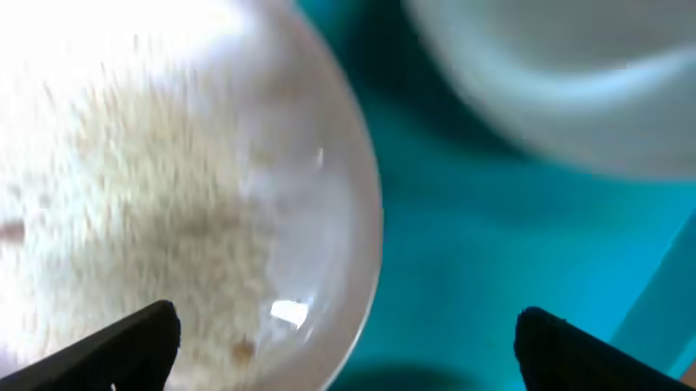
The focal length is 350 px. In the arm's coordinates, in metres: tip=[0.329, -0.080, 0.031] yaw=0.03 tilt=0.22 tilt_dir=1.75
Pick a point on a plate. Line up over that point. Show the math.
Plate: at (337, 217)
Spot straight below the gripper: (349, 265)
Gap right in the picture ≈ -0.004 m
Gap up in the picture ≈ 0.018 m
Picture right, in the arm's axes = (cos(yaw), sin(yaw)) = (cos(0.03), sin(0.03)) = (1.000, 0.030)
Picture up, in the arm's axes = (-sin(yaw), cos(yaw)) = (-0.030, 1.000)
Move = gap right * picture right + gap up * picture up = -0.004 * (1.000, 0.030) + 0.018 * (-0.030, 1.000) = (-0.005, 0.018) m
New position = tip + move = (0.329, -0.080) + (-0.005, 0.018) = (0.324, -0.062) m
Length of the move = sqrt((-0.005)^2 + 0.018^2) = 0.019 m
Lined up already (within 0.02 m)? 0.019 < 0.02, so yes
